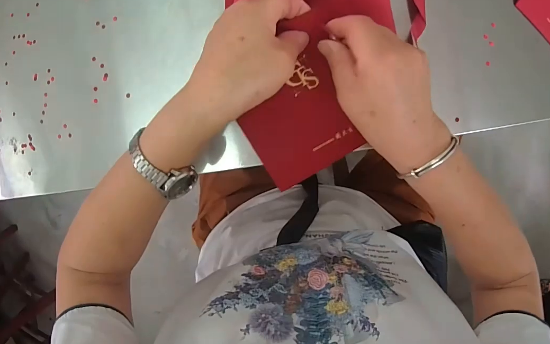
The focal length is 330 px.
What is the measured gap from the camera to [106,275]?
24.4cm

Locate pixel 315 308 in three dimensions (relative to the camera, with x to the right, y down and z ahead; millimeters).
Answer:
(34, 117, 257)

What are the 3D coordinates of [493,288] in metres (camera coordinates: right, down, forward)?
(0.207, 0.116, 0.243)

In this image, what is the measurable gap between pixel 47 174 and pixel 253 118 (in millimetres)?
269

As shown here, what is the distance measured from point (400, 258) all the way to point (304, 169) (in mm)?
143

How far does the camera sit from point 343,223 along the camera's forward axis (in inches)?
14.87

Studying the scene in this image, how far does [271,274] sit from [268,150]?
118mm

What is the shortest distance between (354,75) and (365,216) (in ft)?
0.732

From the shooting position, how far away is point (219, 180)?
0.481 metres

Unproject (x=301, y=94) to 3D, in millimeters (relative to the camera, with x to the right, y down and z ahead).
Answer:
(24, -69, 285)

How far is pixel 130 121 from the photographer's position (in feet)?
1.040

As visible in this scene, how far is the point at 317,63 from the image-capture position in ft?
0.901

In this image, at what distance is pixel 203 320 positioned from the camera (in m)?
0.235

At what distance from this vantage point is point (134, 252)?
0.263 meters

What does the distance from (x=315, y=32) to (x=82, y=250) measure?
0.271 metres

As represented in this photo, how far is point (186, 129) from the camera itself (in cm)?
21.2

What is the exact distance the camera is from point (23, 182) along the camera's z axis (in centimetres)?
33.3
